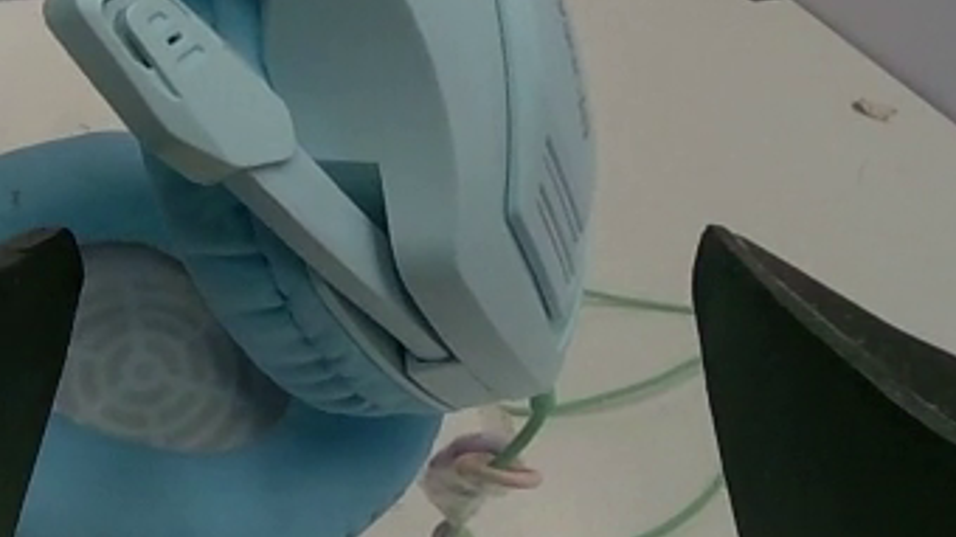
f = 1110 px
Q: Is the earcup at (125, 515) more than 20 cm distant from the gripper fingertips along a straight line? Return a boolean.
A: false
Q: Measured from the camera's view, what's the offset of the headphones at (336, 226) from the earcup at (125, 515) in left/right, up/down and forward/back?
A: 4.3 cm right / 5.7 cm up / 5.4 cm back
